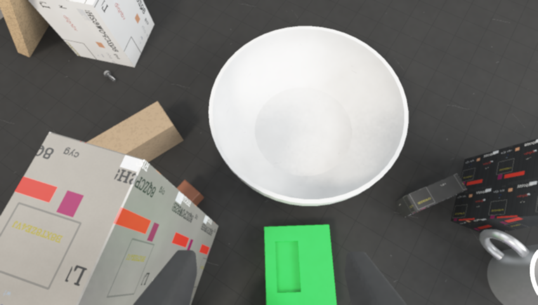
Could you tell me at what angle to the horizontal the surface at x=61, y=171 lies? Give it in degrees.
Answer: 0°.
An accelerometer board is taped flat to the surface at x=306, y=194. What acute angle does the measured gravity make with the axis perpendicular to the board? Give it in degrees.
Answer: 46°.
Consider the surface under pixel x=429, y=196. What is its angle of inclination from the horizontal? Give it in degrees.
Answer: 0°.
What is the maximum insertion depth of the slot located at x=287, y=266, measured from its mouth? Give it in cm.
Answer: 0.6 cm.
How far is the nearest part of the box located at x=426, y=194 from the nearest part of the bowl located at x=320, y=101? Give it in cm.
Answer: 3.9 cm.
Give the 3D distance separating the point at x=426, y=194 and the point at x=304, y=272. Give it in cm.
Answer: 17.0 cm.
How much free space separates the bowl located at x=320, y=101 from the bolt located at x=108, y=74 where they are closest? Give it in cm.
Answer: 18.3 cm.
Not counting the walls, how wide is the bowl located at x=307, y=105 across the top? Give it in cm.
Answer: 23.0 cm.
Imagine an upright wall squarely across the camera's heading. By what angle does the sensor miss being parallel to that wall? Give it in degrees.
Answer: 69°.
